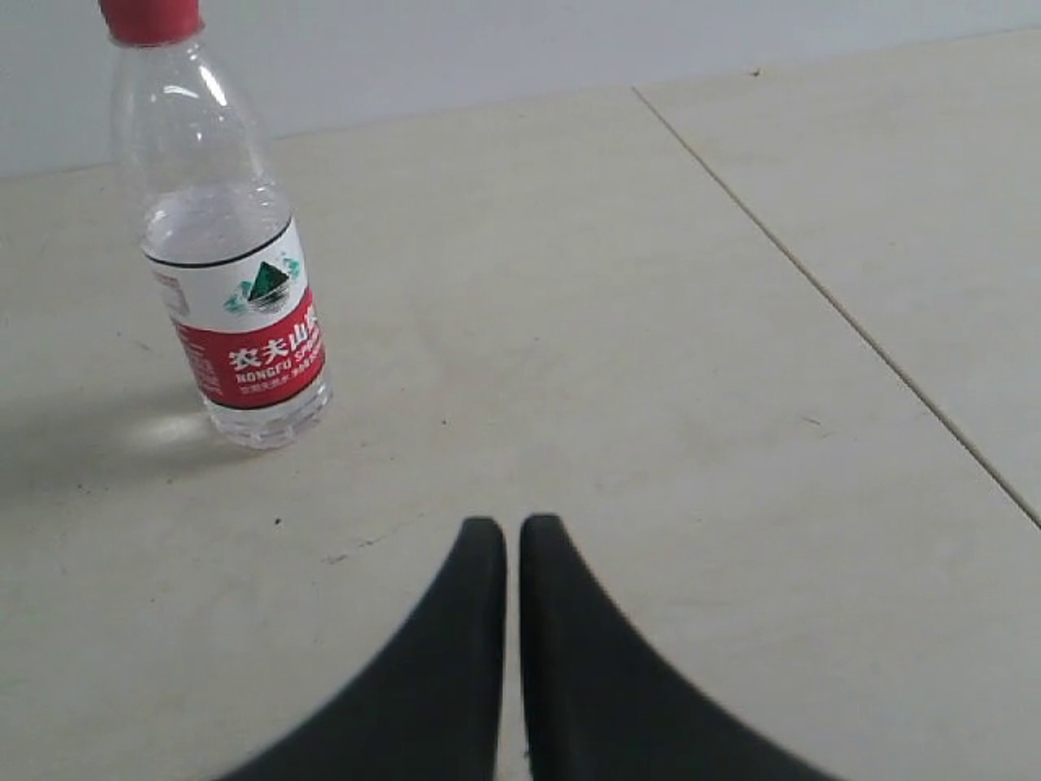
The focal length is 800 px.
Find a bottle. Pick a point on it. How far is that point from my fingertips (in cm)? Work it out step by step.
Where the fingertips would meet: at (514, 569), depth ≈ 12.0 cm
Bottle: at (212, 215), depth ≈ 32.4 cm
Forward = object depth - fingertip depth = 32.4 - 12.0 = 20.4 cm
Right of the fingertips ≈ -12.2 cm
Down from the fingertips ≈ -8.9 cm
Distance = √(forward² + right² + down²) = √(20.4² + (-12.2)² + (-8.9)²) = 25.4 cm
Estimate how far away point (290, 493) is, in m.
0.400
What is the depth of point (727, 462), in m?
0.416
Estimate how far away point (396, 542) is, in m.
0.381
